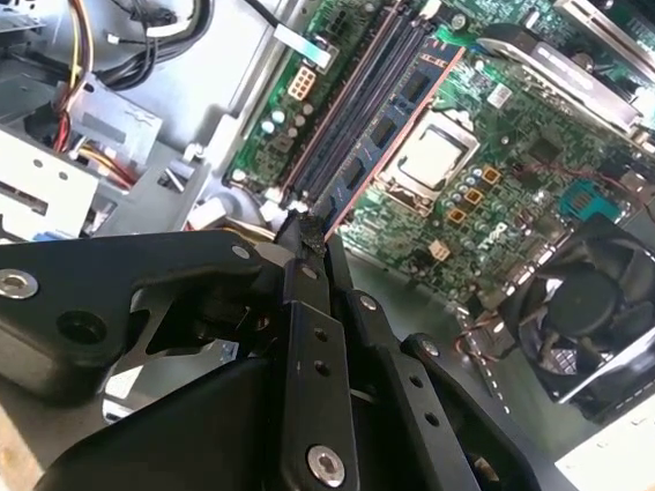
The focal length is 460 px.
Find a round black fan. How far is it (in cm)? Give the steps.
Location: (594, 297)
Opposite edges: (530, 359), (647, 251)
Size in pixels = √((647 − 530)² + (359 − 251)²) = 159 px
True size ≈ 8.9 cm
Distance = focal length × true size / size in pixels = 460 × 8.9 / 159 = 25.7 cm
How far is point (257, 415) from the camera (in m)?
0.075
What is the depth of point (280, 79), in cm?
29.9
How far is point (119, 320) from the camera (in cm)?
7.4
